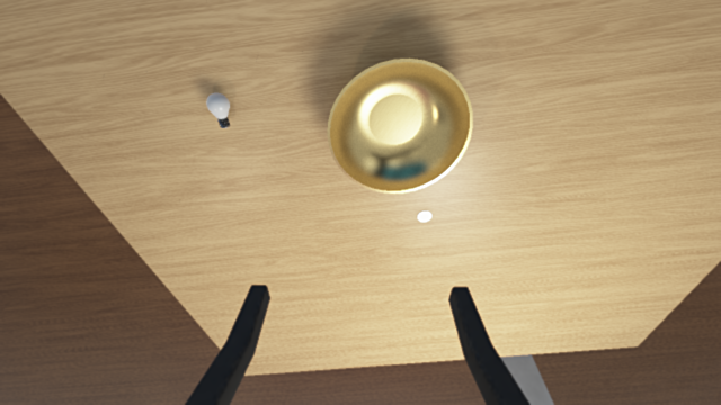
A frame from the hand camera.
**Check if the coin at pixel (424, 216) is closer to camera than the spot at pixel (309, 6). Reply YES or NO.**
NO

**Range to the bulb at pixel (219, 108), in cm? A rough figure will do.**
33 cm

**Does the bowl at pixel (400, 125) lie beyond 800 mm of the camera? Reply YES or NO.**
NO

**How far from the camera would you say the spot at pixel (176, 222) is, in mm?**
457 mm

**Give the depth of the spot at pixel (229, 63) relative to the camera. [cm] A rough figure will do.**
32 cm

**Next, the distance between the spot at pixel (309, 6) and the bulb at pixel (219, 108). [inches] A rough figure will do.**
6 in

